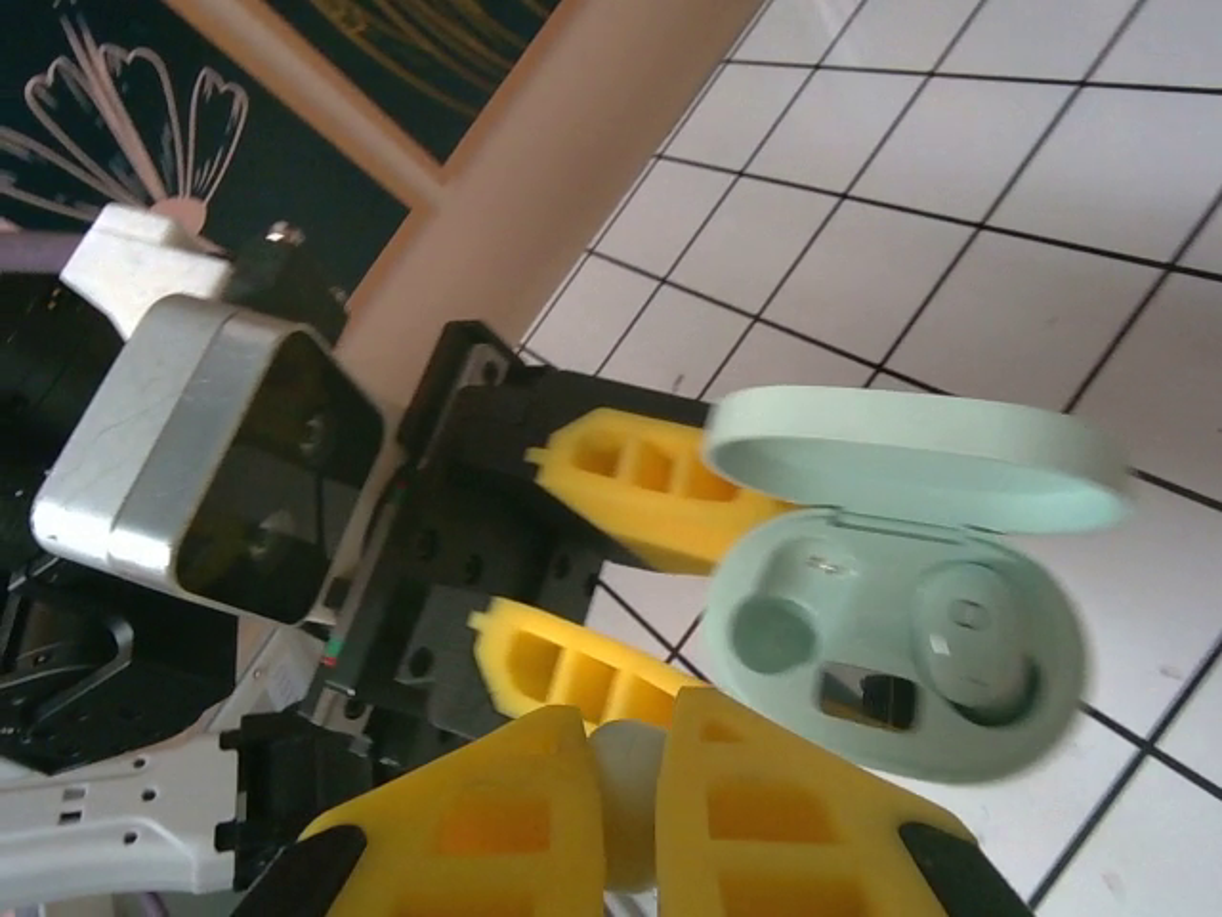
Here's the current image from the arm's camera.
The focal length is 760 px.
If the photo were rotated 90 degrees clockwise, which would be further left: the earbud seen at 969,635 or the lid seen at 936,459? the earbud
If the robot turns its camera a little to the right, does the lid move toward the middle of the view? yes
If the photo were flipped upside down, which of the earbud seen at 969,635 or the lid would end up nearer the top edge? the earbud
